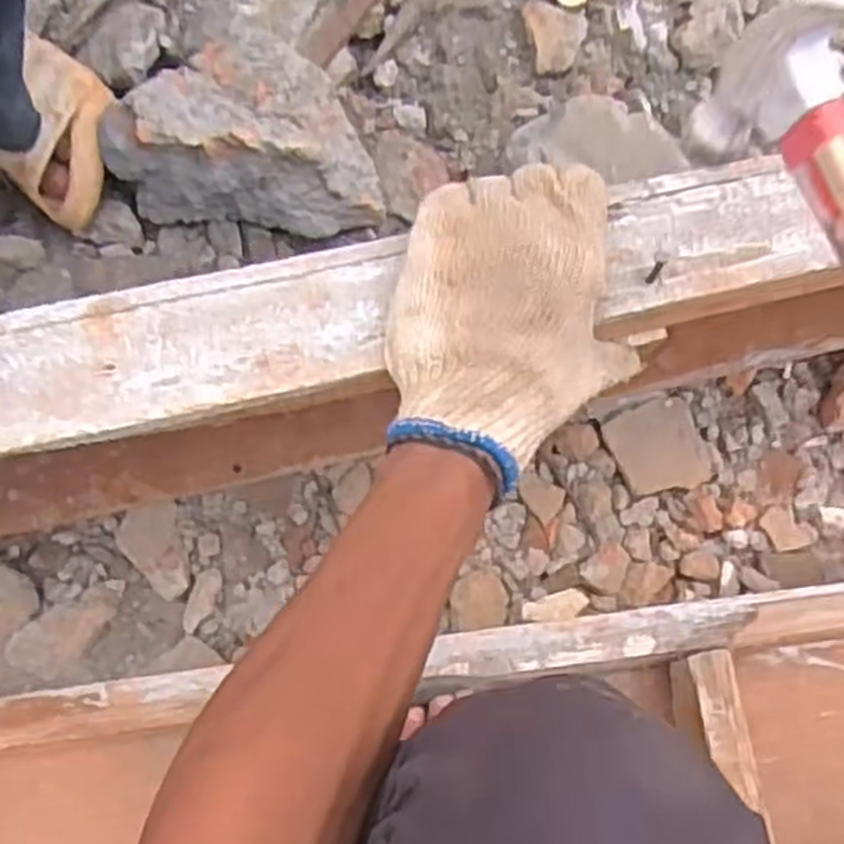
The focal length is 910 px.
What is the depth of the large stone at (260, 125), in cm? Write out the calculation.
Opposite edges: (102, 159), (372, 159)
True size ≈ 22.8 cm
Size in pixels = 372 - 102 = 270 px
Depth = focal length · true size / size in pixels = 910 · 22.8 / 270 = 76.8 cm
